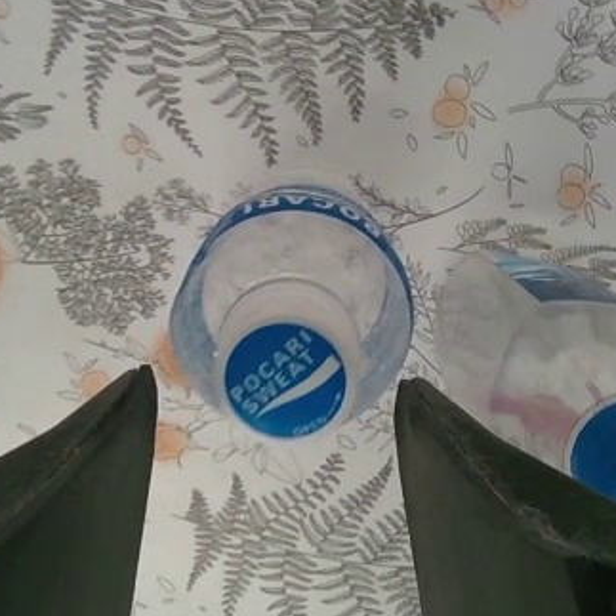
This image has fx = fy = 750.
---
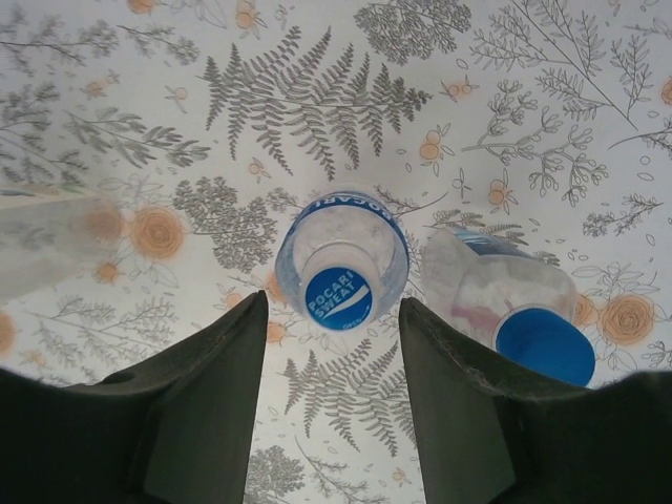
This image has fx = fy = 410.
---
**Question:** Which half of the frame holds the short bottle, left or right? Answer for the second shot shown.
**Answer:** right

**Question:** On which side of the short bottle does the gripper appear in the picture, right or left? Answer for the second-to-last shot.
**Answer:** left

